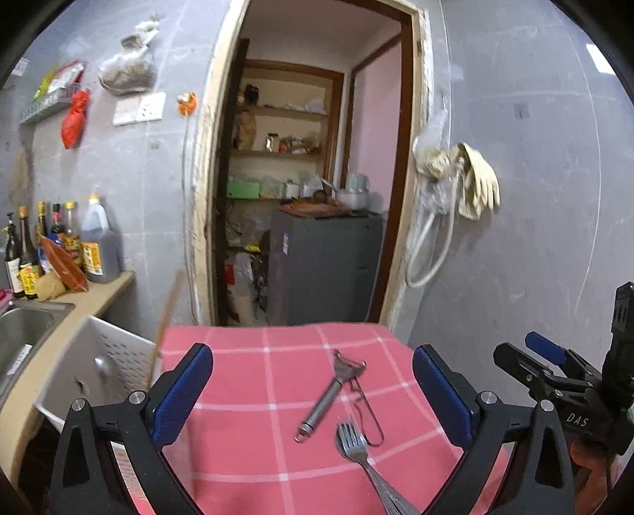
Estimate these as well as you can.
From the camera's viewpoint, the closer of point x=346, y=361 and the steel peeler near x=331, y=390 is the steel peeler near x=331, y=390.
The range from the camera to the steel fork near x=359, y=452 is 9.2 in.
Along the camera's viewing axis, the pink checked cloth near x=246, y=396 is 11.9 in out.
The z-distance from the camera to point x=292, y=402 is 12.0 in.
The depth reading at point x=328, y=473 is 8.1 in.
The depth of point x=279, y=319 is 55.2 in.
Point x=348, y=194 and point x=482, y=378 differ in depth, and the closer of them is point x=482, y=378.
